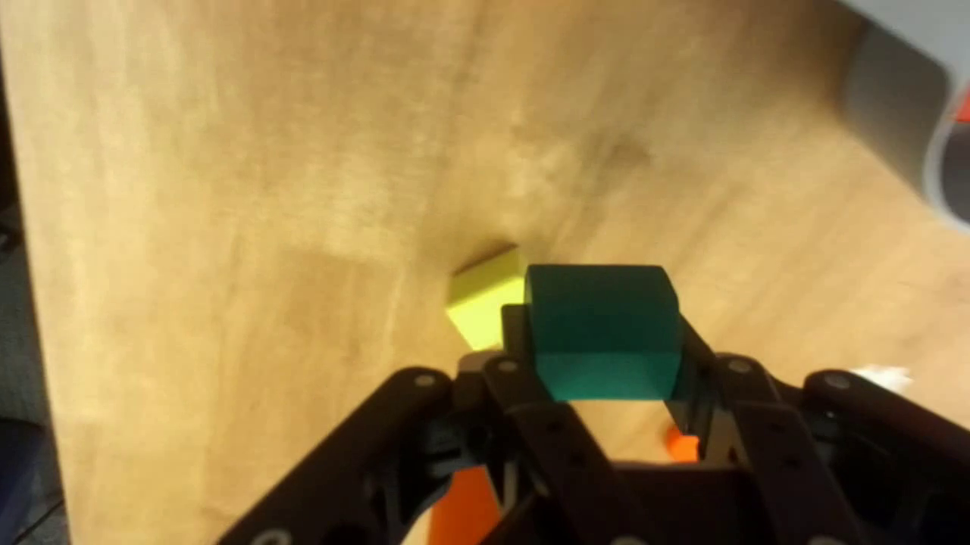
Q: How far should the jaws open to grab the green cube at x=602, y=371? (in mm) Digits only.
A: 40
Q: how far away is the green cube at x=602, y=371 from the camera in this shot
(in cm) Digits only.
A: 14.1
